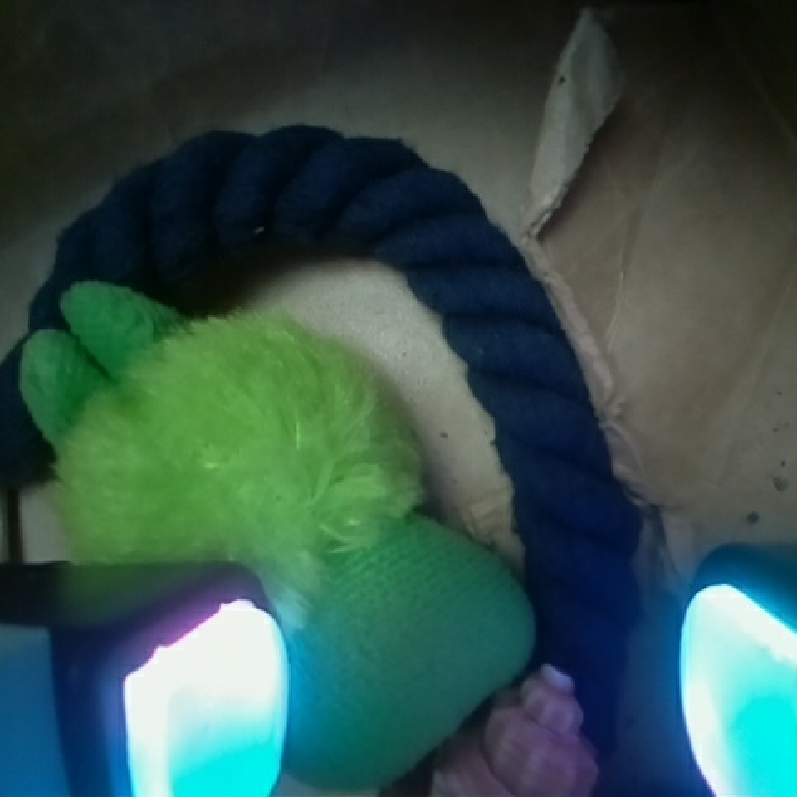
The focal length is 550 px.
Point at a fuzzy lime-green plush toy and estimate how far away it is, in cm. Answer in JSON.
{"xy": [236, 439], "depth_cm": 5.8}
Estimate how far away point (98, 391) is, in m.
0.064
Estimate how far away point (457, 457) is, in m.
0.090
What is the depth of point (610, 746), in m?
0.077
